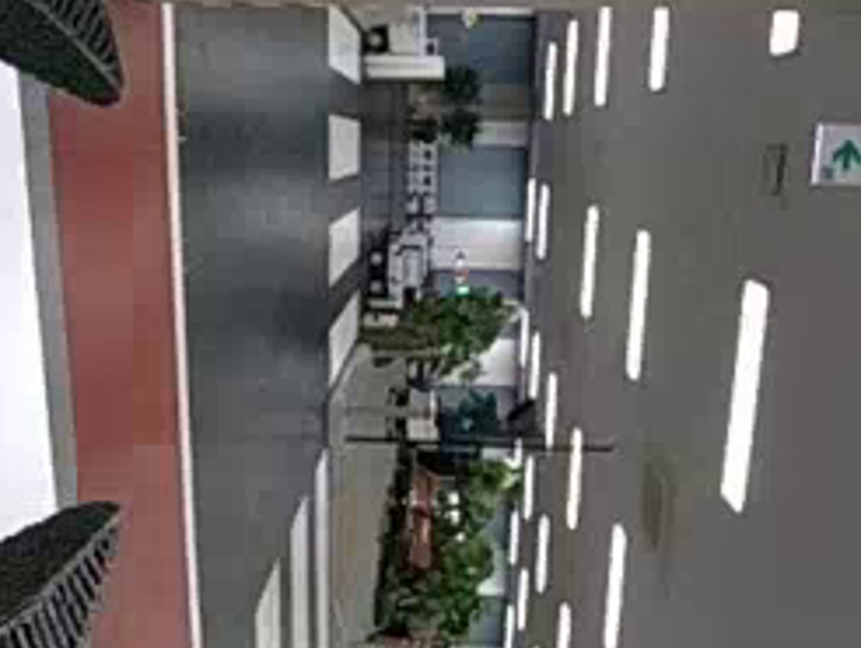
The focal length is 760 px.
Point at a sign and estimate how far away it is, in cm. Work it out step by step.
Position in the image: (845, 141)
Edge pixels: (847, 124), (847, 187)
Apparent size = 187 - 124 = 63 px
Physical size ≈ 23.1 cm
Depth = focal length × physical size / apparent size = 760 × 23.1 / 63 = 278.7 cm
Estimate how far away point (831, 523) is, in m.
3.182
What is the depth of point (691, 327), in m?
5.148
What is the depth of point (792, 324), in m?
3.599
